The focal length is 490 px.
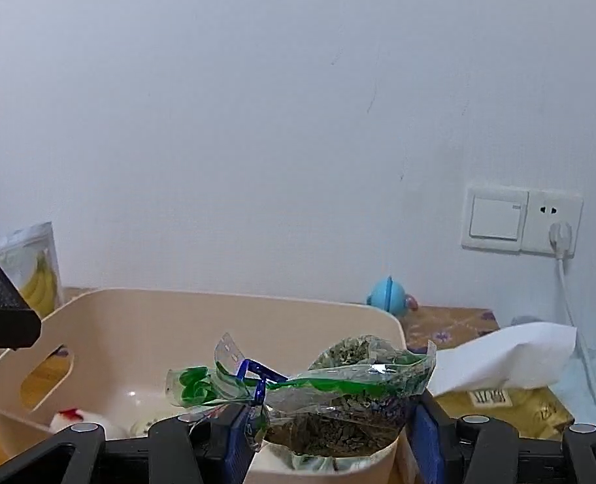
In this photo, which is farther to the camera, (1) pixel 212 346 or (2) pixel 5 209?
(2) pixel 5 209

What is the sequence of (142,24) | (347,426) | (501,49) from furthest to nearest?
(142,24)
(501,49)
(347,426)

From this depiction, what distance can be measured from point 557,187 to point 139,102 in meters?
0.577

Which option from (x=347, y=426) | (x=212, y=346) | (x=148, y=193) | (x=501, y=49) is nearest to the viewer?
(x=347, y=426)

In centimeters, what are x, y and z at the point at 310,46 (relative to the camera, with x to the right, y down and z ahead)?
(1.2, -24.7, 58.1)

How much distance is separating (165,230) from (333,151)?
0.856ft

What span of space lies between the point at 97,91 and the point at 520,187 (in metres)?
0.595

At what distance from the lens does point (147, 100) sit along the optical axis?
62.8 cm

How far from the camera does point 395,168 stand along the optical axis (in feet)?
2.015

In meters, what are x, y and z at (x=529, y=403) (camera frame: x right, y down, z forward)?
(0.181, 0.125, 0.337)

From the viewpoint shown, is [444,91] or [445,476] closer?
[445,476]

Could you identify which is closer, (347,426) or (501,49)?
(347,426)

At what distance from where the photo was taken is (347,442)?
115 millimetres

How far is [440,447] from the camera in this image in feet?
0.301

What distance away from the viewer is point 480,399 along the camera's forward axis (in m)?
0.340

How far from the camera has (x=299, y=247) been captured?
2.180ft

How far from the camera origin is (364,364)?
0.119 metres

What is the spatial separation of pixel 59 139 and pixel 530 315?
743 millimetres

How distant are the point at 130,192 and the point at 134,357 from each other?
0.995 ft

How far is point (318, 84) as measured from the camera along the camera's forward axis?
1.954 ft

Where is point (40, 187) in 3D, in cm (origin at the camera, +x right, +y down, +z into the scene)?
(-40.3, -9.3, 68.8)

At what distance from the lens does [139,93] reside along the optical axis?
2.053 feet

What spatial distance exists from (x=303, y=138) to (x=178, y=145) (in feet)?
0.558
